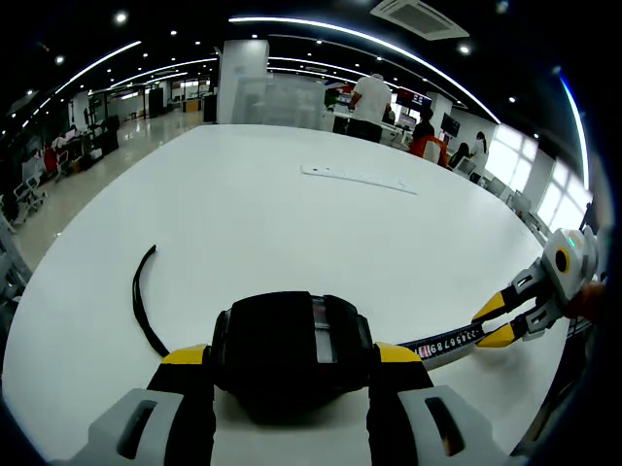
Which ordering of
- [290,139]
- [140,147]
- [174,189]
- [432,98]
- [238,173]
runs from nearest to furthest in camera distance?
1. [174,189]
2. [238,173]
3. [290,139]
4. [140,147]
5. [432,98]

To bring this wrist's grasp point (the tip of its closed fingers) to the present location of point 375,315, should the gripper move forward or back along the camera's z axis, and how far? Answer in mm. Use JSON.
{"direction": "forward", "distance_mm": 65}

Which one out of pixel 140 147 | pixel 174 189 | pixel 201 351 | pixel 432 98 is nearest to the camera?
pixel 201 351

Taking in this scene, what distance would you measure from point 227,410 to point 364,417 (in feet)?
0.324

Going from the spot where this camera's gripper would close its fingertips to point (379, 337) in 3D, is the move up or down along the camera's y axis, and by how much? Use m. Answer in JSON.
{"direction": "down", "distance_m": 0.023}

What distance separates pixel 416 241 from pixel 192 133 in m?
0.800

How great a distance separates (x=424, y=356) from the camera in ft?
0.453

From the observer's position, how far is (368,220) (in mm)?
305

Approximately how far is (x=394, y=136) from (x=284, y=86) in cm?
331.3

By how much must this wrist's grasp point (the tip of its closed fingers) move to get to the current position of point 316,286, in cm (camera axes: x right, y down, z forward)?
(1.2, -1.9, 8.1)

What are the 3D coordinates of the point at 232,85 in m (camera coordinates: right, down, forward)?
(-1.739, -4.143, 3.901)

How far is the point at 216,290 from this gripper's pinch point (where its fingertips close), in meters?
0.102

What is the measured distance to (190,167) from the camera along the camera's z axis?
1.219ft

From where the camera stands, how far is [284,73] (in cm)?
459.8

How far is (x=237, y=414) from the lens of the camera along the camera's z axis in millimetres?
101

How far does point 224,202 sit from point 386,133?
3.988m

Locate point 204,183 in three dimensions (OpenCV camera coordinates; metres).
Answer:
(-0.167, -0.109, 0.320)

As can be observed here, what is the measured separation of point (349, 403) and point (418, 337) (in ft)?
0.317

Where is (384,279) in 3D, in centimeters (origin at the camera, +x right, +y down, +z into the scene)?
(9.5, 3.7, 21.7)

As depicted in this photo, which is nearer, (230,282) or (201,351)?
(201,351)

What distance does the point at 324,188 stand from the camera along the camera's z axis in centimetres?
36.3

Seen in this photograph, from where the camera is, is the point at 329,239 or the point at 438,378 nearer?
the point at 438,378

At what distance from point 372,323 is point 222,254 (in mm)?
167

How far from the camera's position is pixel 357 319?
92mm

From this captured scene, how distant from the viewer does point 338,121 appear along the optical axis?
3.209 m

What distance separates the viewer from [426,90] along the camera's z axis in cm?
418.4

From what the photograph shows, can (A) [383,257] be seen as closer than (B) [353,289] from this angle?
No
